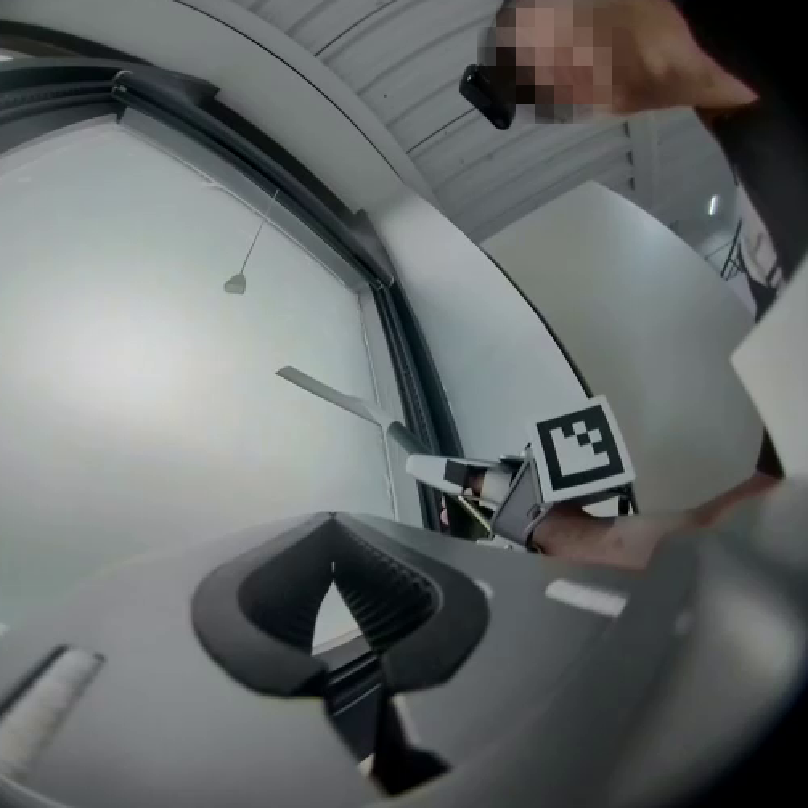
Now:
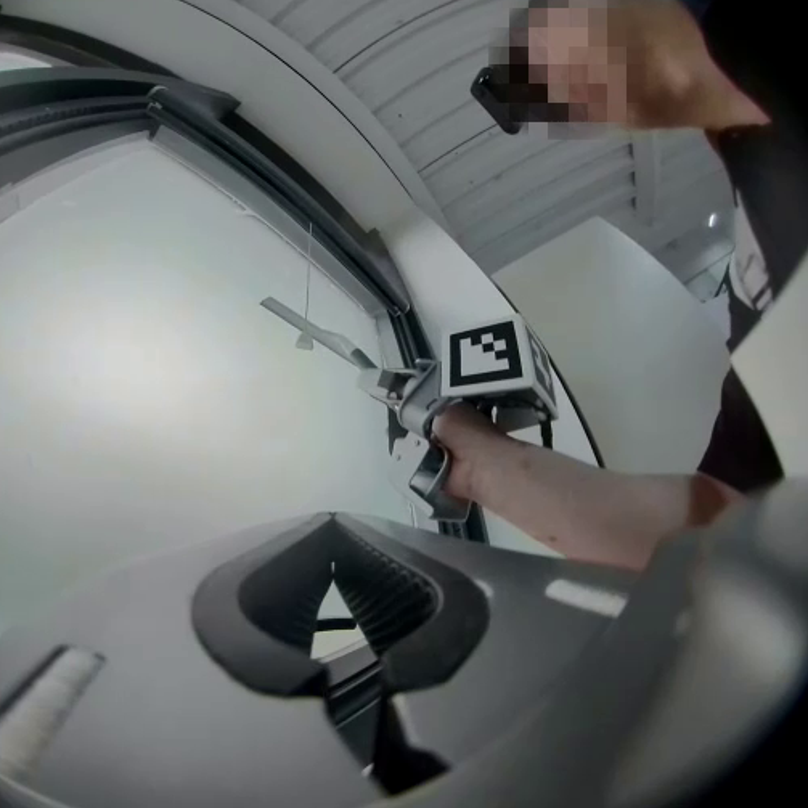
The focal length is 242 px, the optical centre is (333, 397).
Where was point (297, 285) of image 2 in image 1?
[265, 253]
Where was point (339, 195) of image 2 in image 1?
[324, 176]
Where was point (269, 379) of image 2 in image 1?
[214, 341]
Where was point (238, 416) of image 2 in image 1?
[170, 377]
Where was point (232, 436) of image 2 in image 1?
[159, 396]
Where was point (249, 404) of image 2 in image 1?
[186, 364]
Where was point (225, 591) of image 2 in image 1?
on the gripper
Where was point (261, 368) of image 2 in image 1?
[206, 329]
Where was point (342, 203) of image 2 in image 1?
[328, 184]
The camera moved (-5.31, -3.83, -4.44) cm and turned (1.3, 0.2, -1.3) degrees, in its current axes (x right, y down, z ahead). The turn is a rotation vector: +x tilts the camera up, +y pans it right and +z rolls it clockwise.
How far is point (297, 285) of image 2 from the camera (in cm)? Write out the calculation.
Match in image 1: (265, 253)
Lens distortion: too large to triangulate
Depth by eye ~ 46.5 cm
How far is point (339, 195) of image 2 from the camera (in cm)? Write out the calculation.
Match in image 1: (324, 176)
Lens distortion: too large to triangulate
Depth by eye ~ 97.0 cm
